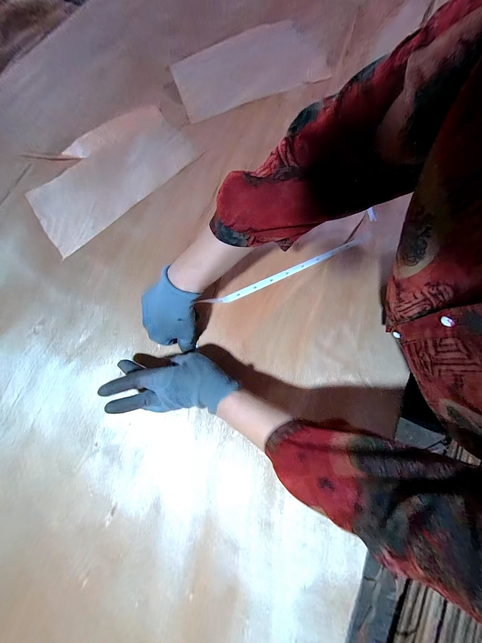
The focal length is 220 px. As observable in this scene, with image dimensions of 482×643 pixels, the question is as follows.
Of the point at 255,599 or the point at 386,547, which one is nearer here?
the point at 386,547

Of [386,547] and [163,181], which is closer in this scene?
[386,547]

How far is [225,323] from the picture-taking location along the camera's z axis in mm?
368

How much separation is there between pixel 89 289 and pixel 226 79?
0.694 m

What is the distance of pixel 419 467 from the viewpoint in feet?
0.604

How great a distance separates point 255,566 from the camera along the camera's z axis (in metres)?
0.300

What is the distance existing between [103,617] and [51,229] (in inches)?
23.86

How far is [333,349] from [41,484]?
1.637 ft

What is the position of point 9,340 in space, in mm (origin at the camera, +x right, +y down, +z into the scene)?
(-395, 32, 371)

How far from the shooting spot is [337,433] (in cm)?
22.2

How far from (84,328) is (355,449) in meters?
0.431

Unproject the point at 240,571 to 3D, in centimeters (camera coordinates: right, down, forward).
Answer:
(-0.1, 34.3, 29.7)

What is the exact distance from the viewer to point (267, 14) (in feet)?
2.508

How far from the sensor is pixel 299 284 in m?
0.394

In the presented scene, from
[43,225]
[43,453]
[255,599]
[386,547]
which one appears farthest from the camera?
[43,225]

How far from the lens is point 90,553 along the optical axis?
11.68 inches

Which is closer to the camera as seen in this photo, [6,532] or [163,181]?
[6,532]

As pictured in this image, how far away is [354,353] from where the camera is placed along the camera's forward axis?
0.373 m

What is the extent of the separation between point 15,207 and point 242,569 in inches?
29.01

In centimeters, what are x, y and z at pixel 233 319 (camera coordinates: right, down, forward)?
(-1.4, -0.4, 37.2)

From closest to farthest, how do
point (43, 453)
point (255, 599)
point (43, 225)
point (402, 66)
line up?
point (402, 66)
point (255, 599)
point (43, 453)
point (43, 225)

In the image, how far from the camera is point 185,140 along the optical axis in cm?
47.2

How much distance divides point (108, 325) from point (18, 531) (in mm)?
317
